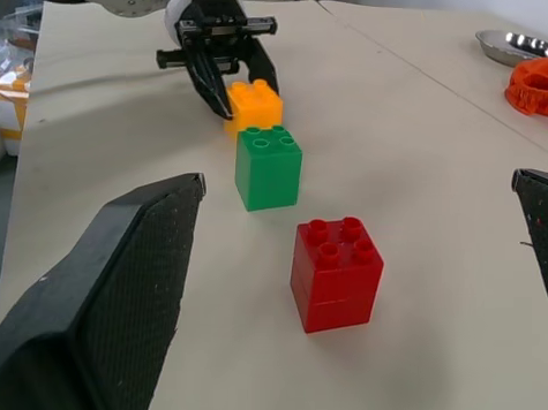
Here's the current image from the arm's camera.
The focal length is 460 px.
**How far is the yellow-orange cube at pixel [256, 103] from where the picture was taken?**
12.5 inches

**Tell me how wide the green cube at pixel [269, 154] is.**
1.6 inches

